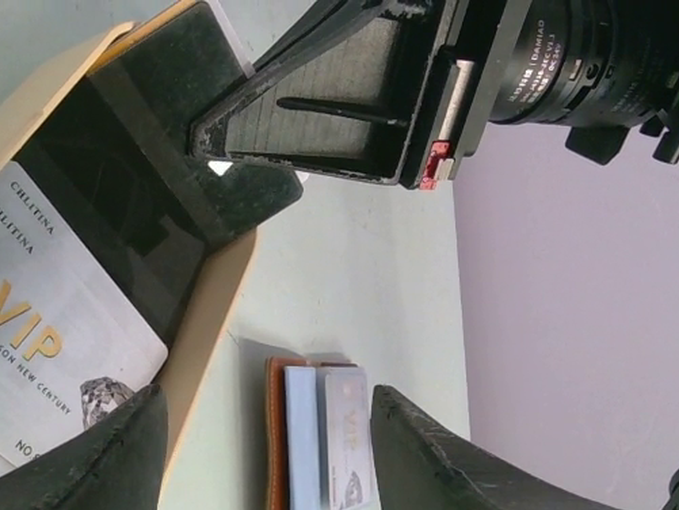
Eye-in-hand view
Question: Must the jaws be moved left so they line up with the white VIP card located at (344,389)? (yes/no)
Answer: no

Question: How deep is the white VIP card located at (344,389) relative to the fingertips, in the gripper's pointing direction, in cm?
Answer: roughly 13.3 cm

